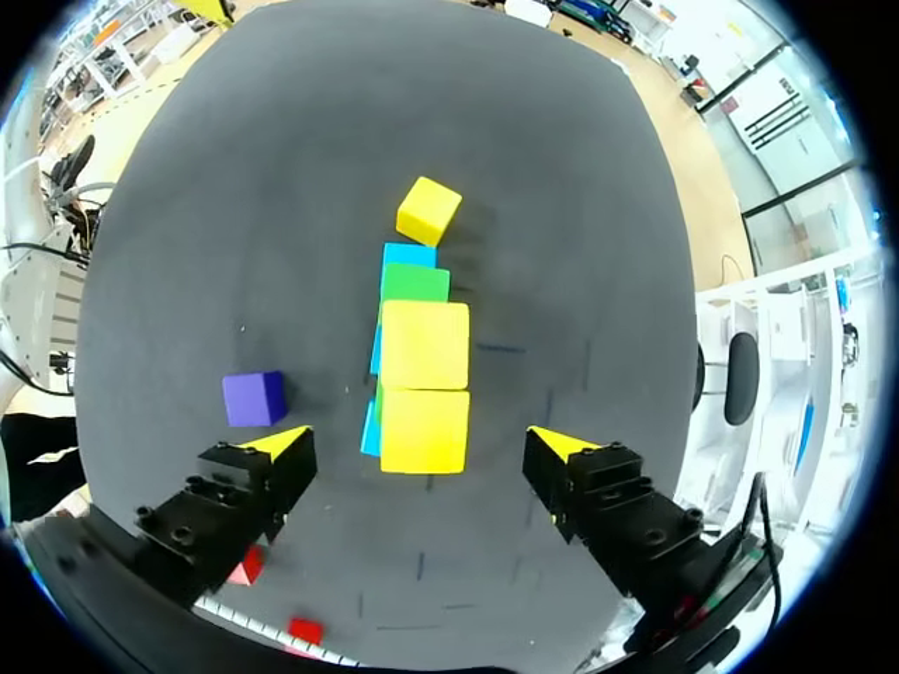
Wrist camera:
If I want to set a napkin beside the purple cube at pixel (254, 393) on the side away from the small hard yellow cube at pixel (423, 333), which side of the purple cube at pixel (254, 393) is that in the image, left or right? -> Left
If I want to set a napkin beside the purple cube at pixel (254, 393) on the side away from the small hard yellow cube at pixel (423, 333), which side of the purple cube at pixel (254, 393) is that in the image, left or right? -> Left
